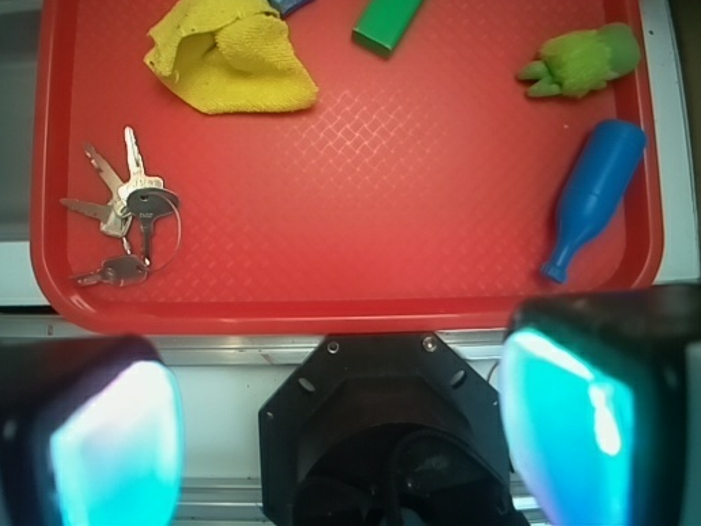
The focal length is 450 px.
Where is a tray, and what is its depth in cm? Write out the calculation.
Pixel: (381, 201)
Edges: (35, 114), (649, 105)
Size in the image = √((649 − 35)² + (114 − 105)²) = 614 px
Physical size ≈ 40.7 cm
Depth = focal length × physical size / size in the image = 450 × 40.7 / 614 = 29.8 cm
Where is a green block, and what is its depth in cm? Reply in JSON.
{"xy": [391, 4], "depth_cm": 29.3}
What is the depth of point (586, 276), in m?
0.294
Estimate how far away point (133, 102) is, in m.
0.297
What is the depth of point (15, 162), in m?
0.300
